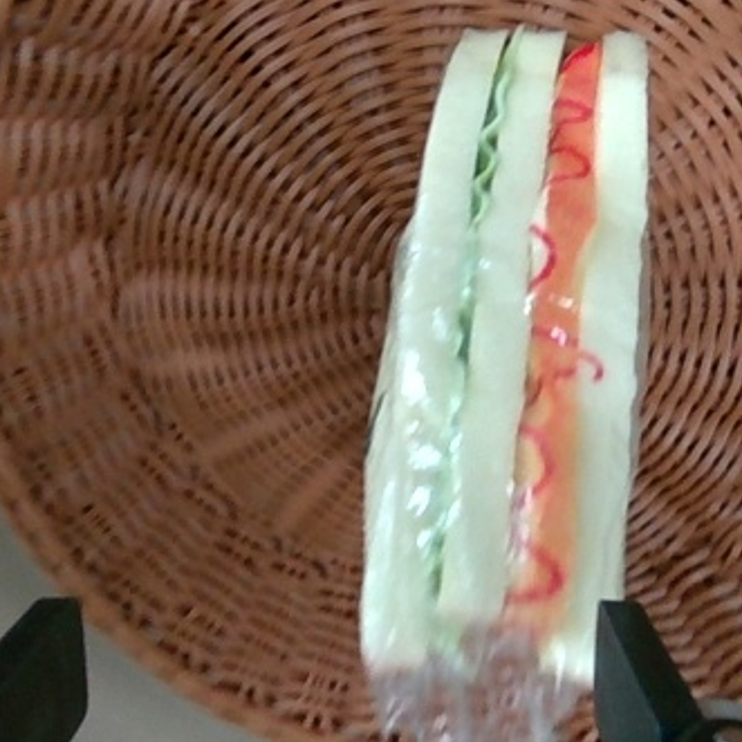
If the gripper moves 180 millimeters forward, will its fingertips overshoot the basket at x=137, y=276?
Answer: yes
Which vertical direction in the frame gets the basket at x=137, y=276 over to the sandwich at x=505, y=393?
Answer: down
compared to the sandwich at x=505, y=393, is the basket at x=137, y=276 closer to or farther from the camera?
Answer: farther
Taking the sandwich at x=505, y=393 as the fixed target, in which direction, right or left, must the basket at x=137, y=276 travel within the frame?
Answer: right
